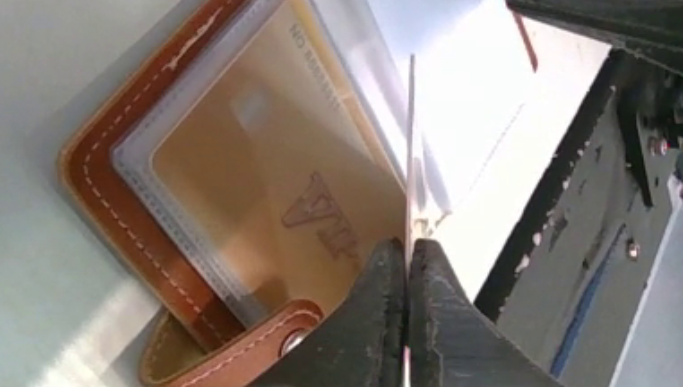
**Question:** what depth is the spot at pixel <658, 45> at
**Answer:** The estimated depth of the spot at pixel <658, 45> from the camera is 19.3 cm.

**Question:** distance from camera to the spot at pixel <393, 260>?
**Answer:** Looking through the camera, the spot at pixel <393, 260> is about 12.8 cm away.

**Question:** Checking: how far is the spot at pixel <605, 273> from my camera right now?
**Answer:** The spot at pixel <605, 273> lies at roughly 35.1 cm from the camera.

**Question:** Please tell me the depth of the spot at pixel <518, 33> as seen from the camera.
**Answer:** The camera sees the spot at pixel <518, 33> at a depth of 26.0 cm.

